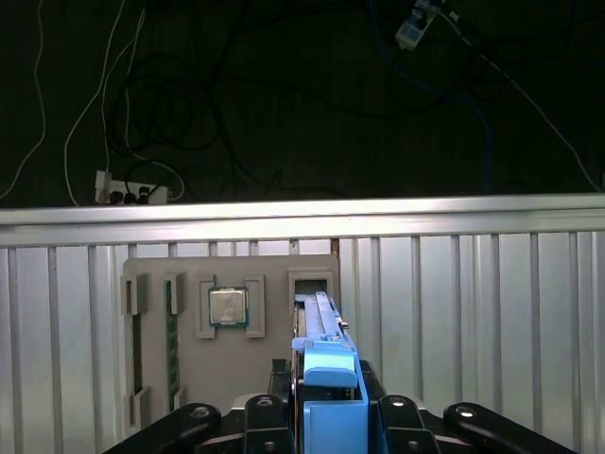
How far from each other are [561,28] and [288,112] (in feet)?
3.067

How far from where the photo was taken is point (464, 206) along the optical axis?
36.8 centimetres

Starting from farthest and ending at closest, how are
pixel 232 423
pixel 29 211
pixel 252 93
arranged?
pixel 252 93, pixel 29 211, pixel 232 423

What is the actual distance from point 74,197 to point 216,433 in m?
1.327

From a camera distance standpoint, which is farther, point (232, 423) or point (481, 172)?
point (481, 172)

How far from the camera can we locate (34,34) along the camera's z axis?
120.8 centimetres

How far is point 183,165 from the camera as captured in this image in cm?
120.3

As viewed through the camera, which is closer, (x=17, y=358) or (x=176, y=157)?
(x=17, y=358)

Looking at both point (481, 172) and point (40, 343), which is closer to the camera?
point (40, 343)

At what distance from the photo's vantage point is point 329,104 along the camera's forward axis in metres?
1.204

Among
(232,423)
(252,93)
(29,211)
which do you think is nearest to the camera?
(232,423)

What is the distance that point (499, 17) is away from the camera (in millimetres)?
1202

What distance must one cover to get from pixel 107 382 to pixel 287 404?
330mm

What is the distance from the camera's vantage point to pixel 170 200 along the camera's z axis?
3.946 feet

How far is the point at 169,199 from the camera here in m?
1.202

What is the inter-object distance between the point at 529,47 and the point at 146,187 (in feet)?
4.342

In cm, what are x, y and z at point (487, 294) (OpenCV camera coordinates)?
(18.4, 6.2, 37.1)

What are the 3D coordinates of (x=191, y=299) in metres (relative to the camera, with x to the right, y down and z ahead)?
(-0.106, 0.064, 0.355)

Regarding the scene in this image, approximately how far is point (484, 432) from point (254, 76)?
1.250 metres

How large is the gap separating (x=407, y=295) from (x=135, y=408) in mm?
278

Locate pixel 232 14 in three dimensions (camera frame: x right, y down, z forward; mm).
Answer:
(-227, -699, 1193)

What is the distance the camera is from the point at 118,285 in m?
0.366

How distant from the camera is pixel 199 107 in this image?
1.202m
